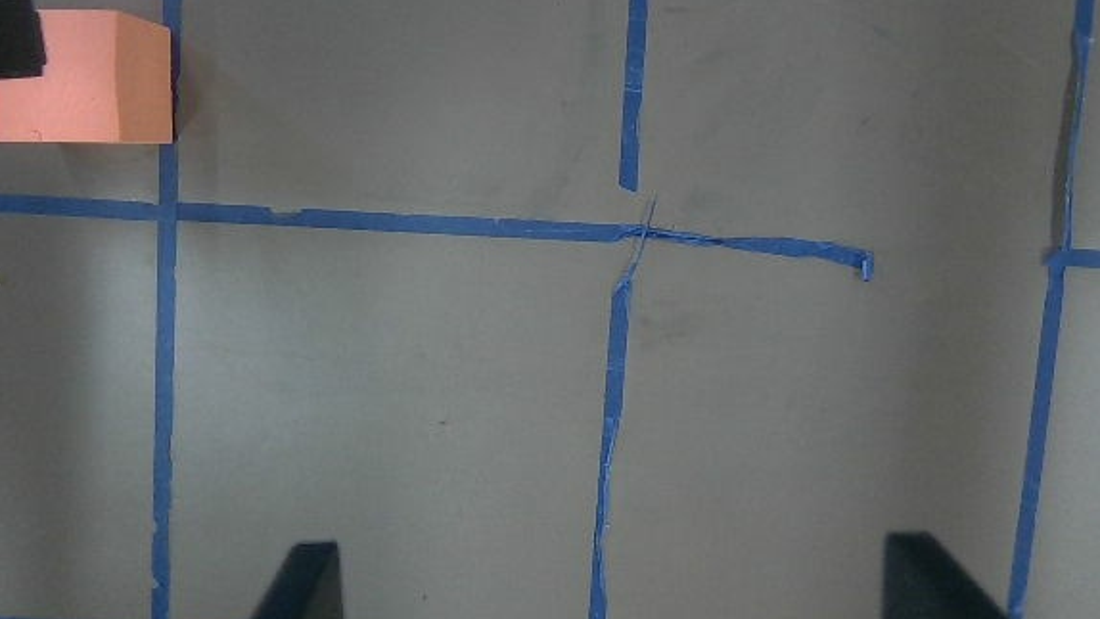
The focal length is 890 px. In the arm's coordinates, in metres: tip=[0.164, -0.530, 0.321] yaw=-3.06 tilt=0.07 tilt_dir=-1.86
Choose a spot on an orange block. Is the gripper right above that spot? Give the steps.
Orange block: at (100, 91)
Going straight down, the gripper lands at: (552, 324)
Error right in the picture ≈ -0.208 m
Error up in the picture ≈ 0.122 m
Picture right, in the arm's axes = (cos(yaw), sin(yaw)) = (cos(-3.06), sin(-3.06)) = (-0.997, -0.082)
Picture up, in the arm's axes = (-sin(yaw), cos(yaw)) = (0.082, -0.997)
Move = error right · picture right + error up · picture up = -0.208 · (-0.997, -0.082) + 0.122 · (0.082, -0.997) = (0.217, -0.105) m
New position = tip + move = (0.164, -0.530) + (0.217, -0.105) = (0.381, -0.635) m
Distance to move = √(0.217² + (-0.105)²) = 0.241 m
Lined up (within 0.02 m)? 0.241 ≥ 0.02, so no
